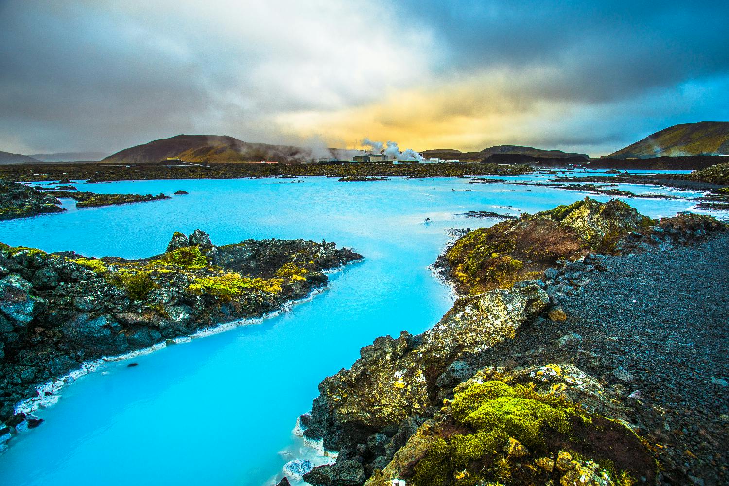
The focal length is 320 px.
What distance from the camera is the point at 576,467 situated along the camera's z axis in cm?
312

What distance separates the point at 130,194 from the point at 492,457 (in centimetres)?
5569

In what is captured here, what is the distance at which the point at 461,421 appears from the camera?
3971 millimetres

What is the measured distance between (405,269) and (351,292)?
150 inches

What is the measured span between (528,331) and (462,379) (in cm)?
217

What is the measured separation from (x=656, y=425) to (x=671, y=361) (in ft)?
6.32

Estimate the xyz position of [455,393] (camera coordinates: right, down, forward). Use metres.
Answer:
(1.35, 2.23, 4.79)

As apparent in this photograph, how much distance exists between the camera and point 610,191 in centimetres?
4512

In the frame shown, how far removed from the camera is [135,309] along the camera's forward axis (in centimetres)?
1005

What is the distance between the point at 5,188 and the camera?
35.0 metres

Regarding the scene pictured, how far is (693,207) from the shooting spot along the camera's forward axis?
30.7 metres

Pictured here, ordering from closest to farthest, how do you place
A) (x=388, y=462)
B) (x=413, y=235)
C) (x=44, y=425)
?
(x=388, y=462), (x=44, y=425), (x=413, y=235)

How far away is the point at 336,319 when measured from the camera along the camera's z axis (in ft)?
40.7

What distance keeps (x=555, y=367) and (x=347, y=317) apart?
28.3 ft

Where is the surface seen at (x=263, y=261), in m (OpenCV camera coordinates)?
(-5.19, 0.96, 16.66)

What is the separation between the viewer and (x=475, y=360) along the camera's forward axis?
6285 mm

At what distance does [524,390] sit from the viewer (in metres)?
4.30

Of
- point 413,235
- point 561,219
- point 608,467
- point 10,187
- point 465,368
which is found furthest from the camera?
point 10,187

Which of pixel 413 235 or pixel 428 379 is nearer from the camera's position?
pixel 428 379

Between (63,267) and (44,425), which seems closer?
(44,425)

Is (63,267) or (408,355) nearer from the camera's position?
(408,355)

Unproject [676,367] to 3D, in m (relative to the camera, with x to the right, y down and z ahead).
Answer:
(4.62, 1.84, 4.79)

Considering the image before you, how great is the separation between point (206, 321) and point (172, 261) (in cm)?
610
